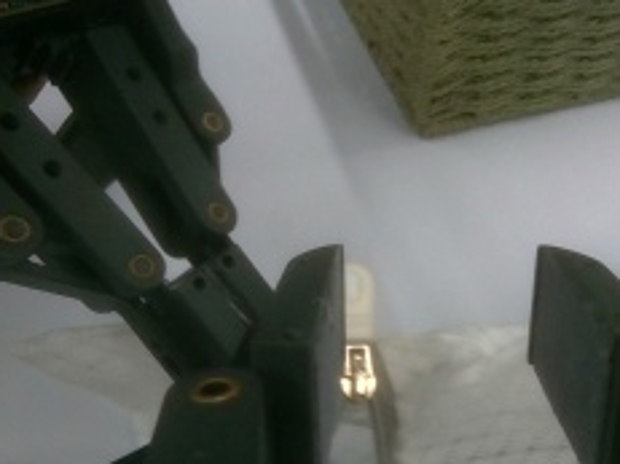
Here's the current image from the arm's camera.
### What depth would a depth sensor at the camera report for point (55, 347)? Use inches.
about 8.5 inches

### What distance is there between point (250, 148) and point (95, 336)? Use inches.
about 4.2 inches

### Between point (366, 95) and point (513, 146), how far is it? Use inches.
about 3.1 inches

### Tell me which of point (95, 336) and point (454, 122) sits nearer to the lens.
point (95, 336)

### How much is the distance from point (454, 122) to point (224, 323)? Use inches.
about 7.1 inches

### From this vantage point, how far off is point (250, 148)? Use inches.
about 10.7 inches

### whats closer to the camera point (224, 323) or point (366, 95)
point (224, 323)

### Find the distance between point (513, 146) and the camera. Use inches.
about 10.9 inches

